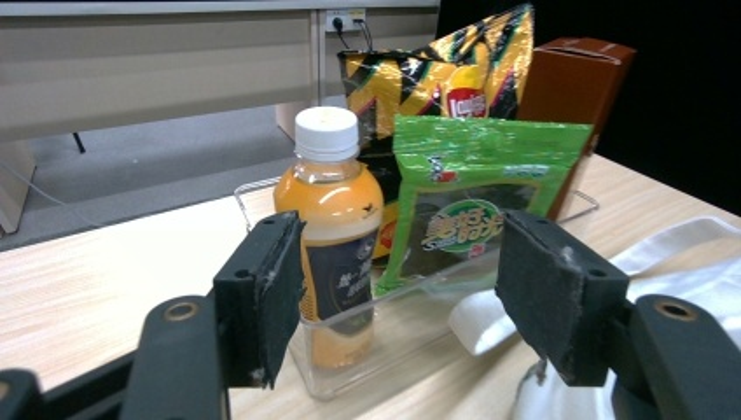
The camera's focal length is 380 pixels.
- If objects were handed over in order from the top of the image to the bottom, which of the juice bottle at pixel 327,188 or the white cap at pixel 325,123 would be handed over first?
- The white cap.
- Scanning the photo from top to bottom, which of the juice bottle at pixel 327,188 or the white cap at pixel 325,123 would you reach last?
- The juice bottle.
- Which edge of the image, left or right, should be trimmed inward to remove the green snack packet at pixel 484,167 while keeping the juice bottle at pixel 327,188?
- Right.
